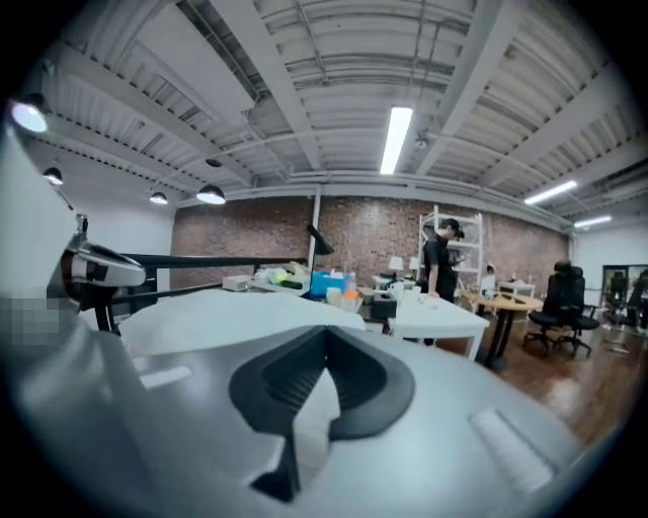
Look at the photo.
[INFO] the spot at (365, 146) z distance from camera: 226.6 centimetres
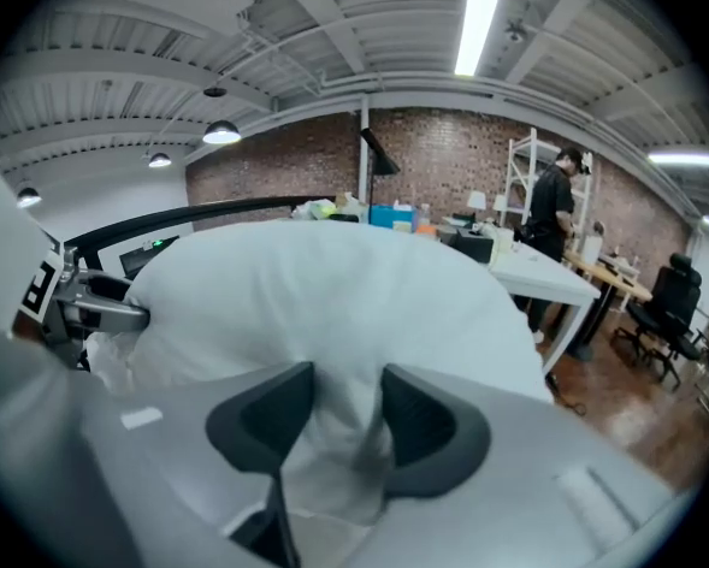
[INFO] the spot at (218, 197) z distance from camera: 372.8 centimetres
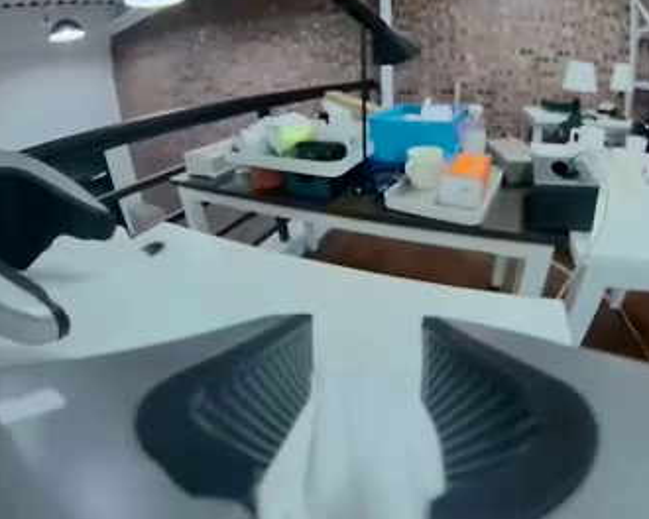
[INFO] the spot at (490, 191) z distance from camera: 57.3 centimetres
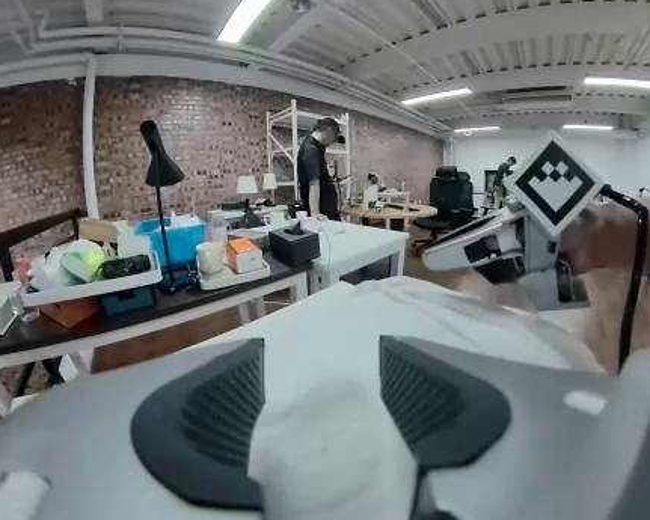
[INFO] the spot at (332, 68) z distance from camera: 302.7 centimetres
